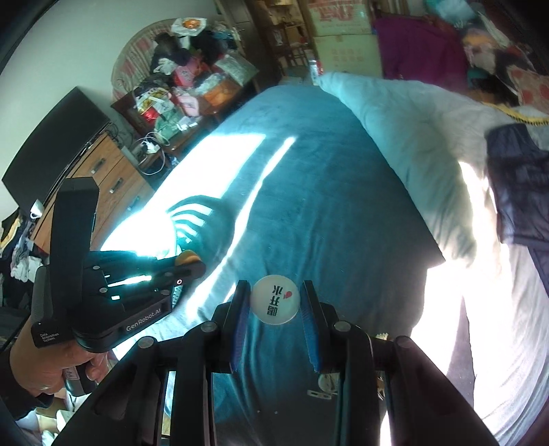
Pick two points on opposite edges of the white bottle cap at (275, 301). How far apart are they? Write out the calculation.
Real size ≈ 2.8 cm
Endpoints: (275, 274), (275, 325)
Size in pixels = 325 - 274 = 51 px
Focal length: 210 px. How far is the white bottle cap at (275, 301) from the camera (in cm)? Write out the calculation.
Depth = focal length × real size / size in pixels = 210 × 2.8 / 51 = 11.5 cm
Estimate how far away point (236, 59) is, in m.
1.332
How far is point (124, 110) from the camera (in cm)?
105.7
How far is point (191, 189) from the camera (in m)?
0.661
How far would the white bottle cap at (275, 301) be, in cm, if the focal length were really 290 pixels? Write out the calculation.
Depth = focal length × real size / size in pixels = 290 × 2.8 / 51 = 15.9 cm
